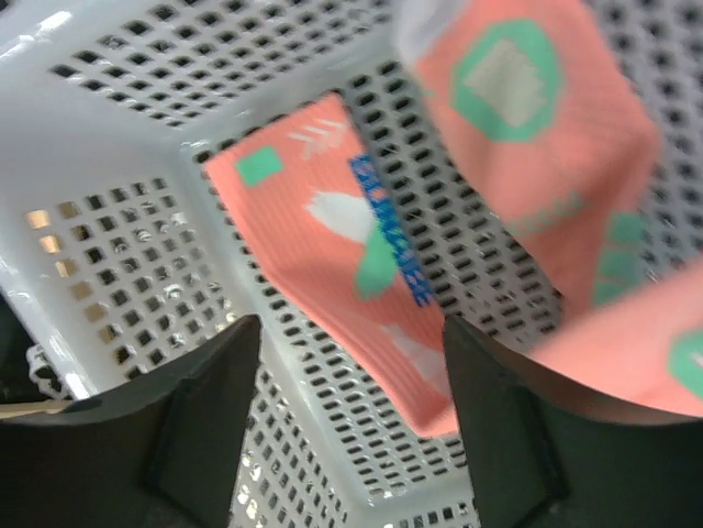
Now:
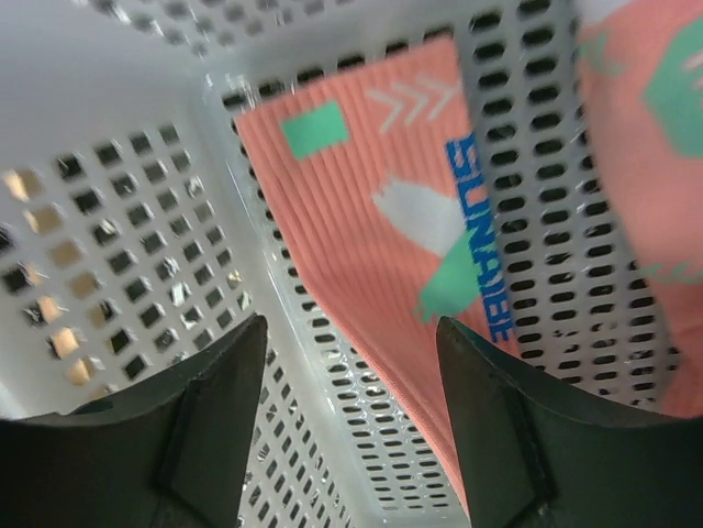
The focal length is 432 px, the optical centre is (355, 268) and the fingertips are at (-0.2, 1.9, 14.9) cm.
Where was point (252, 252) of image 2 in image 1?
[227, 265]
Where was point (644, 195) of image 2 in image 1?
[485, 173]
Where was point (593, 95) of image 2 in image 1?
[432, 114]
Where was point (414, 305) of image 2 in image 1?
[351, 283]
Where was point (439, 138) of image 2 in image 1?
[343, 157]
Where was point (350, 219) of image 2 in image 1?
[294, 225]
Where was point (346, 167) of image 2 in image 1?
[284, 188]
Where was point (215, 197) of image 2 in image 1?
[196, 226]
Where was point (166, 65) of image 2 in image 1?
[152, 135]
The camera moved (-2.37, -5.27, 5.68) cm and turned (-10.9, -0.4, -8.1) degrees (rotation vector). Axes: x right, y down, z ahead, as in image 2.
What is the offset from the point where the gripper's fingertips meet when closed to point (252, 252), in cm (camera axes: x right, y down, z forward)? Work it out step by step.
Match in image 1: (227, 265)
Lens distortion: small
With the camera's turn undone = (227, 265) rotated by (10.9, 0.4, 8.1) degrees = (235, 164)
Disparity in y = 164 - 252 = -88 px
Pixels from centre = 164 - 268 = -104 px
Depth = (focal length × move down - pixels from centre × move ahead) / disparity = (432 × (-5.27) - (-104) × 5.68) / (-88) = (-2276.64 - (-590.72)) / (-88) = -1685.92 / (-88) = 19.2 cm
Right of the camera = (x - centre x) × depth / focal length = (252 - 355) × 19.2 / 432 = -4.6 cm
Down from the camera = (y - centre y) × depth / focal length = (252 - 268) × 19.2 / 432 = -0.7 cm
Offset = (right, down, depth) - fingertips = (-4.6, -0.7, 19.2) - (-0.2, 1.9, 14.9) = (-4.4, -2.6, 4.3) cm
Would the fingertips close on that exact spot? no
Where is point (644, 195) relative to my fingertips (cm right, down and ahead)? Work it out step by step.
Match in image 1: (485, 173)
Lens distortion: small
With the camera's turn undone = (485, 173) rotated by (10.9, 0.4, 8.1) degrees = (515, 103)
Disparity in x = 515 - 644 = -129 px
Pixels from centre = 515 - 355 = 160 px
Depth = (focal length × move right - pixels from centre × move ahead) / disparity = (432 × (-2.37) - 160 × 5.68) / (-129) = (-1023.84 - 908.8) / (-129) = -1932.64 / (-129) = 15.0 cm
Right of the camera ≈ 10.2 cm
Down from the camera ≈ -2.6 cm
Offset = (right, down, depth) - fingertips = (10.2, -2.6, 15.0) - (-0.2, 1.9, 14.9) = (10.4, -4.5, 0.1) cm
Would the fingertips close on that exact spot? no
